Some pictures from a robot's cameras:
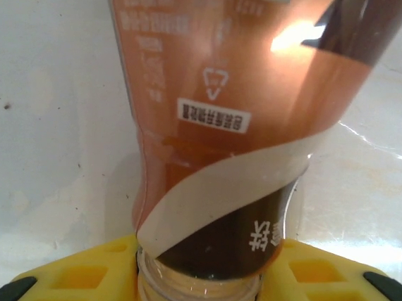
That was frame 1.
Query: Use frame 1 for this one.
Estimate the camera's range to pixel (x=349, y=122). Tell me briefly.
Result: 8.5 cm, roughly.
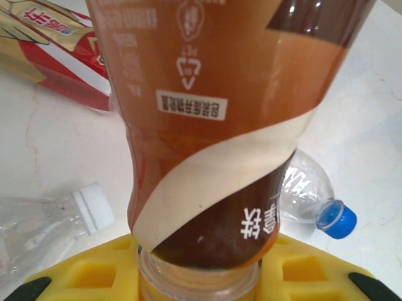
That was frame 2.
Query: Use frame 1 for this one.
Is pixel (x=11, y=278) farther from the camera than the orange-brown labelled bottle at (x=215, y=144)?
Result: yep
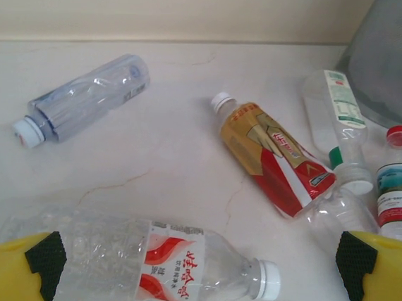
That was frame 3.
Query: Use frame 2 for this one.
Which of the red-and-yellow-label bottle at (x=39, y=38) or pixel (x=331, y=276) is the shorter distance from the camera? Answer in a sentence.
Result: It's pixel (x=331, y=276).
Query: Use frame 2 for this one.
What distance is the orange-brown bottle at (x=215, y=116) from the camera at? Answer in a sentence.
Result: That's 5.1 cm.
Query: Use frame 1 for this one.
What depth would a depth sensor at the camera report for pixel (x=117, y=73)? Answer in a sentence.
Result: I'd say 8.2 cm.
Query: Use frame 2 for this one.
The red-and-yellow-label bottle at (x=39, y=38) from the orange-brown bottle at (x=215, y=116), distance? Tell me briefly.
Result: Approximately 20.3 cm.
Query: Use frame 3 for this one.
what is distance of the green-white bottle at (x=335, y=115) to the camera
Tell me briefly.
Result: 37.9 cm or so.
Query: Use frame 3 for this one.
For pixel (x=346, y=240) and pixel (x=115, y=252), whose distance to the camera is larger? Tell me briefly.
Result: pixel (x=115, y=252)
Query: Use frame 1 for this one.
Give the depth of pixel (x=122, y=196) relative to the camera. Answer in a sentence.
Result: It's roughly 9.1 cm from the lens.
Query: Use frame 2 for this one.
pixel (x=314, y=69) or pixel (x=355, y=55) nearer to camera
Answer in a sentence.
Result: That's pixel (x=314, y=69).
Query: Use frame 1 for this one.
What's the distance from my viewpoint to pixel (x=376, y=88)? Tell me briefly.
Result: Somewhere near 8.3 cm.
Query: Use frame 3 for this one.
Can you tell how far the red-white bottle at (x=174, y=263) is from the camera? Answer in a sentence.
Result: I'd say 20.9 cm.
